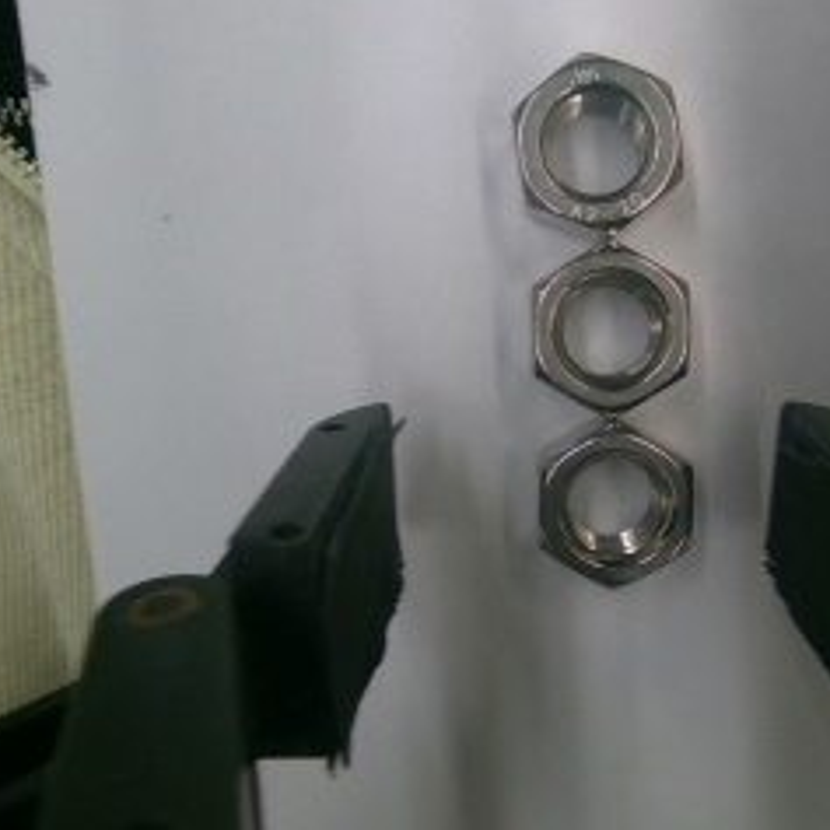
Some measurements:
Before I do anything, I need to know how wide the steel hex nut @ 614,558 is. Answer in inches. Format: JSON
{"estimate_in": 0.8}
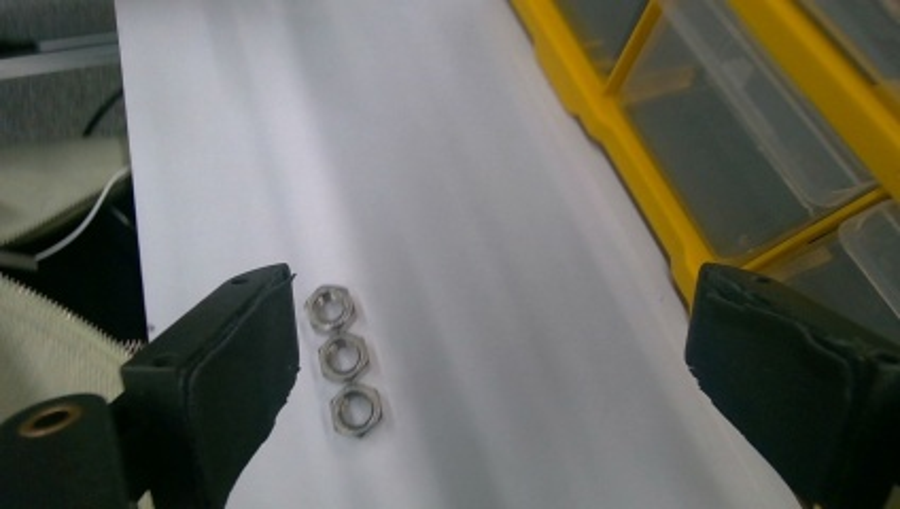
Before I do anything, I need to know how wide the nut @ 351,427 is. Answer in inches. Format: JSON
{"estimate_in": 0.8}
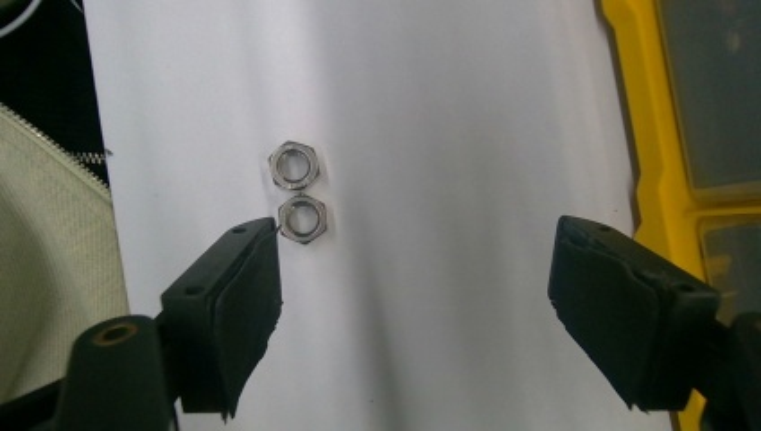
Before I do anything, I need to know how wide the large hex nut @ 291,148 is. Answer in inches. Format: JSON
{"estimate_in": 0.9}
